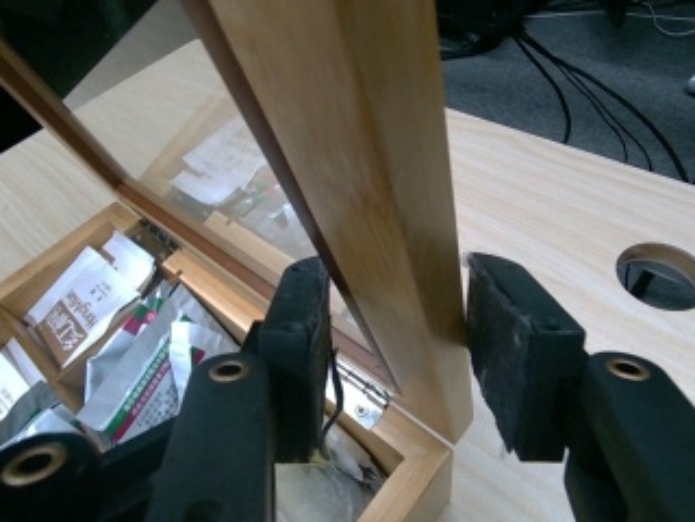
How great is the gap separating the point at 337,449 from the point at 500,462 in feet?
0.292

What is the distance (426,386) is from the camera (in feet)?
0.388

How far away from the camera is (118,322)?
8.56 inches

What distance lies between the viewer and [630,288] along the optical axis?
297 millimetres

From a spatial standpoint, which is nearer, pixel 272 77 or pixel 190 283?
pixel 272 77

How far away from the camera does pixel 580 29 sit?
1.595 meters

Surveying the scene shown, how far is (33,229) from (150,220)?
206mm

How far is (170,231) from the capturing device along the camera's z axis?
239 millimetres

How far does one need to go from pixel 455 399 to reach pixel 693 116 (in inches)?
58.91

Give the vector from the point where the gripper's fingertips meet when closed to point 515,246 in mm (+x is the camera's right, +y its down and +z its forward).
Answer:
(98, -16, 191)

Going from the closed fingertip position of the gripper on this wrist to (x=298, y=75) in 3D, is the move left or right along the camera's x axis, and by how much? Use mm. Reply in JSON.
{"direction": "left", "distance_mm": 17}

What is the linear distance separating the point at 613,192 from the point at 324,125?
31.9cm

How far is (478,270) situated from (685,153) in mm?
1384

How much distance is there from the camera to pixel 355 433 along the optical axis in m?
0.184

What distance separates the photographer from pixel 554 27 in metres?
1.627

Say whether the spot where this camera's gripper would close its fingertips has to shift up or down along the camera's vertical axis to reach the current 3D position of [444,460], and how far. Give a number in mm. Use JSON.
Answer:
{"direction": "down", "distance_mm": 61}

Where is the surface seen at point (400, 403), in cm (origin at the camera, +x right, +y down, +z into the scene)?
(1.9, 5.0, 16.7)

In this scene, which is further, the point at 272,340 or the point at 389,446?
the point at 389,446

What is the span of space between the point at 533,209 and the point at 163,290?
0.785 ft

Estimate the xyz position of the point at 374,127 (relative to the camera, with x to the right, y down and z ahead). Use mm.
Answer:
(3, -16, 58)

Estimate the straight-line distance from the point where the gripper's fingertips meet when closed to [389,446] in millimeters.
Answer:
81

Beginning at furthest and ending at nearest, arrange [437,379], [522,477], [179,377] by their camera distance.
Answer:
[522,477] → [179,377] → [437,379]

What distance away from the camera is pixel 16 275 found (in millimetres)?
249

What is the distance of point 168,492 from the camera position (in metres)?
0.049

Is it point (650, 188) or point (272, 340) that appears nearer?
point (272, 340)

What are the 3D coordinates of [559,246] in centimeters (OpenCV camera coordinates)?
(13.5, -0.9, 29.7)

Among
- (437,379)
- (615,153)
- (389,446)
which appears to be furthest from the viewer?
(615,153)
